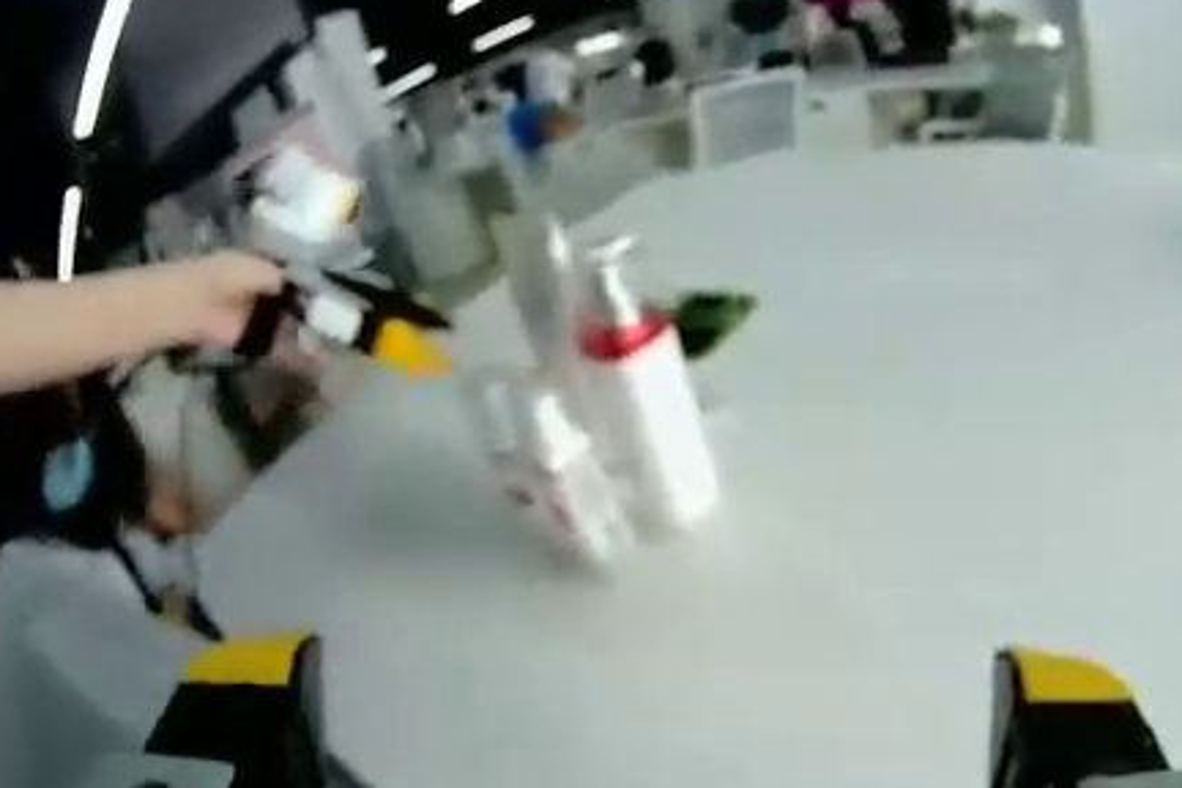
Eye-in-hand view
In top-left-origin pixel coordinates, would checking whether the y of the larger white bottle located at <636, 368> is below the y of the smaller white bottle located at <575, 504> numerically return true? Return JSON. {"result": "yes"}
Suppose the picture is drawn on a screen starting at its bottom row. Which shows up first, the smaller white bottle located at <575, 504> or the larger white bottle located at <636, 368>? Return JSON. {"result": "the smaller white bottle"}
